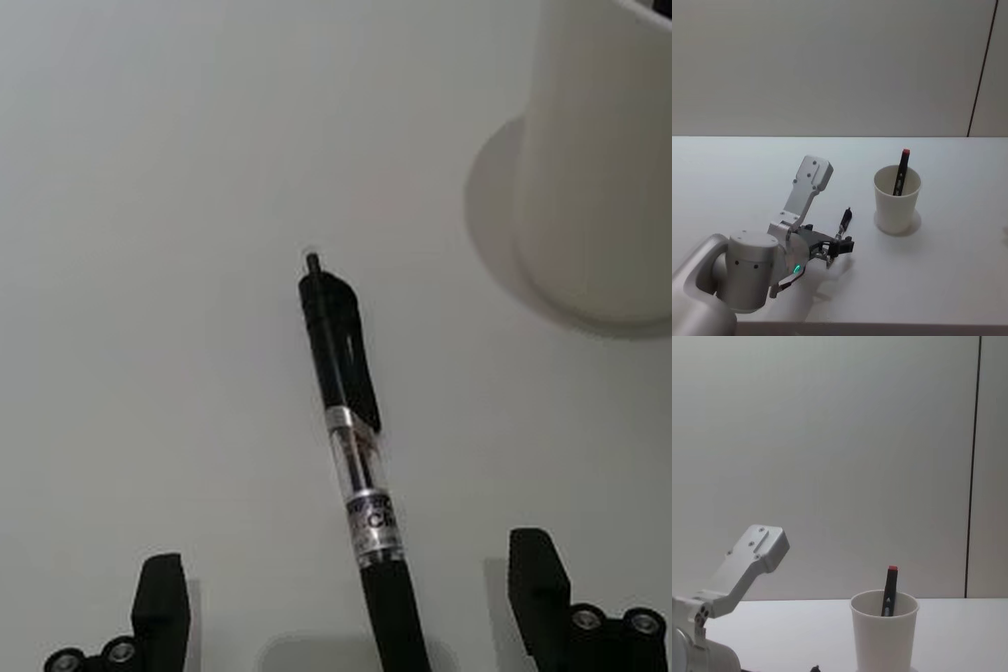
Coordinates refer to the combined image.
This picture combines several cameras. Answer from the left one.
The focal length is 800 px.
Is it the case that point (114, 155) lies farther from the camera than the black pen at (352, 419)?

Yep.

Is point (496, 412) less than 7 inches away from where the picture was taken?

Nope.

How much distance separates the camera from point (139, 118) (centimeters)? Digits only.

28.3

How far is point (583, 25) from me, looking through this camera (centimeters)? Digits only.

14.9

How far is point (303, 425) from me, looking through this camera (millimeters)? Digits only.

226

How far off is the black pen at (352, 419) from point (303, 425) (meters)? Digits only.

0.017

